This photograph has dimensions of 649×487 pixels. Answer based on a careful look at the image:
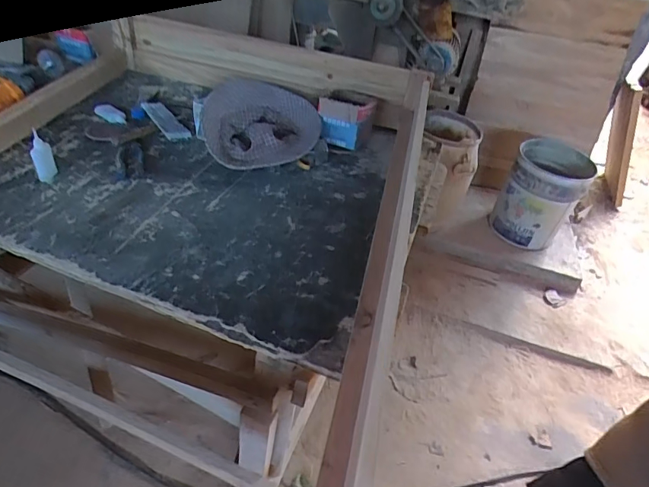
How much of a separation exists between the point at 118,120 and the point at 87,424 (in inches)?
32.12

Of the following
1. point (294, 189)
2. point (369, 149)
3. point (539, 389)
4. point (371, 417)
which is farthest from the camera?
point (539, 389)

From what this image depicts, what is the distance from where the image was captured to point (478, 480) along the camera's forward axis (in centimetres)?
122.7

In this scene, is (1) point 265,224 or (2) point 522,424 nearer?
(1) point 265,224

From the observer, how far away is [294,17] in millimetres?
2361

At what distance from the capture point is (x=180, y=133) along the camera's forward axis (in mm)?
1052

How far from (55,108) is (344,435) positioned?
3.303ft

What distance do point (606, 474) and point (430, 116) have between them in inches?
63.24

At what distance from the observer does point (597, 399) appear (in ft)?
4.840

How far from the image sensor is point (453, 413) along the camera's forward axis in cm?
136.7

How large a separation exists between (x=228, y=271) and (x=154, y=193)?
0.263 m

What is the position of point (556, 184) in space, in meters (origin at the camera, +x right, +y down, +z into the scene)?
(0.856, -0.218, 1.658)

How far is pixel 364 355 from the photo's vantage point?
1.960 ft

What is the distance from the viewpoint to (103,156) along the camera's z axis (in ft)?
3.167

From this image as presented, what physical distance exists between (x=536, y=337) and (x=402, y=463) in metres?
0.705

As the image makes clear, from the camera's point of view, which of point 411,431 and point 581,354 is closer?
point 411,431

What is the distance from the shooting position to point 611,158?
234.6 centimetres

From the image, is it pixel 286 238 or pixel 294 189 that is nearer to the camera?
pixel 286 238

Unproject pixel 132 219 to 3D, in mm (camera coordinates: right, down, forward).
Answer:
(-354, -44, 828)

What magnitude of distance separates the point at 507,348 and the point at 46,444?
1.416 m

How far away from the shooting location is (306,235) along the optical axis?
2.766 feet

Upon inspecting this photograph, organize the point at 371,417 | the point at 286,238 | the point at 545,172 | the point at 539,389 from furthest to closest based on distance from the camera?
the point at 545,172 → the point at 539,389 → the point at 286,238 → the point at 371,417

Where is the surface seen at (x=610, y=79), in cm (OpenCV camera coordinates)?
(126.1, -72.3, 198.1)
